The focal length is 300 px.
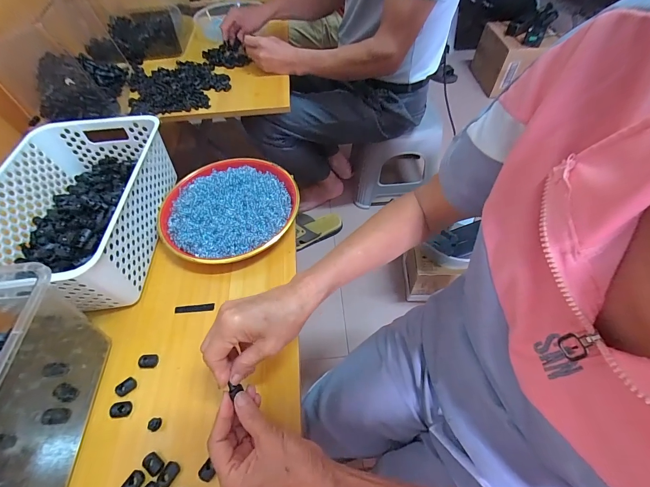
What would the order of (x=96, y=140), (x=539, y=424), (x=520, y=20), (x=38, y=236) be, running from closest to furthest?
(x=539, y=424) → (x=38, y=236) → (x=96, y=140) → (x=520, y=20)

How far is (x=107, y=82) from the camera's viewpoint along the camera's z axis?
2.388ft

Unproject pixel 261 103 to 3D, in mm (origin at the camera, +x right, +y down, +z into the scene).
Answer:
(-148, -329, 709)

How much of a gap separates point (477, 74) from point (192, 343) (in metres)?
1.814

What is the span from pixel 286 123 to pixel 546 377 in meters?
0.781

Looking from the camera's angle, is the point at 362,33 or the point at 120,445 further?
the point at 362,33

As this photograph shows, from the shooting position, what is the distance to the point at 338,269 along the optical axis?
1.067ft

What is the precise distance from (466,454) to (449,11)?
0.878 metres

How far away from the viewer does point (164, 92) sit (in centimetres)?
72.3

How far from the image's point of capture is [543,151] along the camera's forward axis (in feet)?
0.680

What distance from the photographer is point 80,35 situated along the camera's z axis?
2.501 ft

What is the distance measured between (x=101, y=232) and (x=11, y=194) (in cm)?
14.6

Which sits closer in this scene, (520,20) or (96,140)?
(96,140)

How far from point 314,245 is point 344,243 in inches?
28.08

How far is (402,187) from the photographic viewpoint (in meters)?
1.095

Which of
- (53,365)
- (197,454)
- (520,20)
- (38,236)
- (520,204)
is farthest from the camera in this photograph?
(520,20)

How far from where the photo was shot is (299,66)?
74.4 centimetres

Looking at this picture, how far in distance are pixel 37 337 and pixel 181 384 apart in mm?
171

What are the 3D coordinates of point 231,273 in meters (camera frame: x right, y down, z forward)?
(-0.138, 0.044, 0.445)

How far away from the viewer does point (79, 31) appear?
75.9 cm

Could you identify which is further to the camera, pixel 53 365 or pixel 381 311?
pixel 381 311

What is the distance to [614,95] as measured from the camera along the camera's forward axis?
0.583 ft

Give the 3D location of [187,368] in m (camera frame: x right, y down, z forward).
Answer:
(-0.169, 0.153, 0.369)
